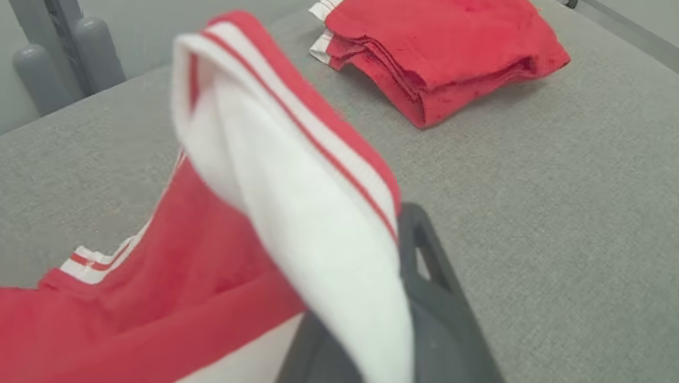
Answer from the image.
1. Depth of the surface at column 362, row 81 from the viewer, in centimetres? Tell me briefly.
39.3 centimeters.
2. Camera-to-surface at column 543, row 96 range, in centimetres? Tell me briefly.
Maybe 39.9 centimeters.
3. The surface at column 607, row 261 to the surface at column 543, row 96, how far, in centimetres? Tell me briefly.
Around 16.1 centimeters, point to point.
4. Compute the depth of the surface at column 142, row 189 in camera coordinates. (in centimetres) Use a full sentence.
The camera is 31.7 centimeters from the surface at column 142, row 189.
